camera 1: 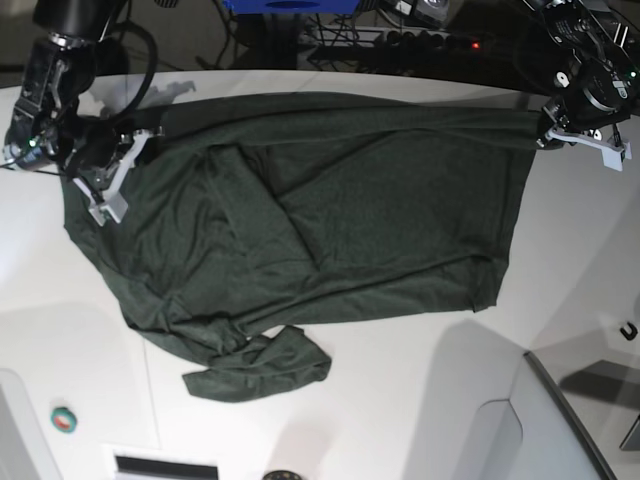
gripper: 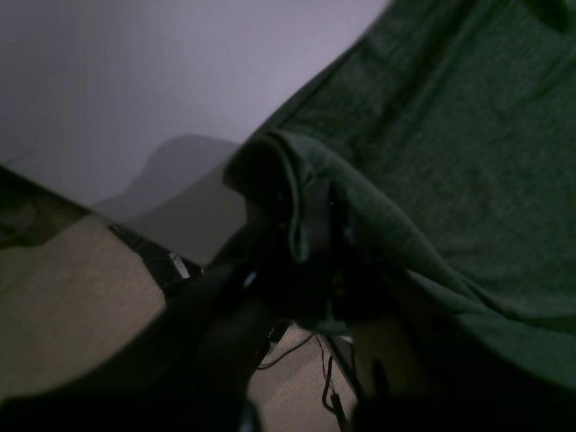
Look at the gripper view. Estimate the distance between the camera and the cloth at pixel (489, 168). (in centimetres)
About 19.1 centimeters.
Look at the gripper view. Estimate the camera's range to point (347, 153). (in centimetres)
About 17.1 centimeters.
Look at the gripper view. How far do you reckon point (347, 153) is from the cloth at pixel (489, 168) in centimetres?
About 9.4 centimeters.
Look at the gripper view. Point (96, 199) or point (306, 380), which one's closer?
Point (96, 199).
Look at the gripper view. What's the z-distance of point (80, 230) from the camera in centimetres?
About 86.3 centimeters.
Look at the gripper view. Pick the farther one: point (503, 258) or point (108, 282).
Point (108, 282).
